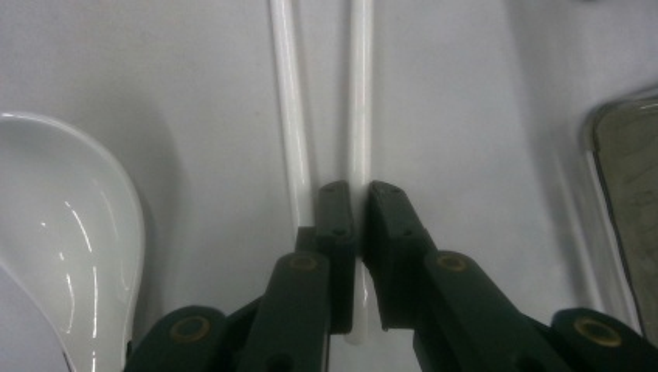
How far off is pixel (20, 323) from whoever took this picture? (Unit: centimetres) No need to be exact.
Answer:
Approximately 11 cm.
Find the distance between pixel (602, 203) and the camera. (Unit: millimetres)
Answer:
Approximately 124 mm.
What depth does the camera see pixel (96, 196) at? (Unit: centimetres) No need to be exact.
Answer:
Approximately 9 cm.
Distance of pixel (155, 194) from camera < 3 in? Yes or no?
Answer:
No.
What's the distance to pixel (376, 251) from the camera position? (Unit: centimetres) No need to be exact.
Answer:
Approximately 8 cm.
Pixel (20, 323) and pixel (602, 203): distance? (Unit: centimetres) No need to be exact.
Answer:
Approximately 20 cm.
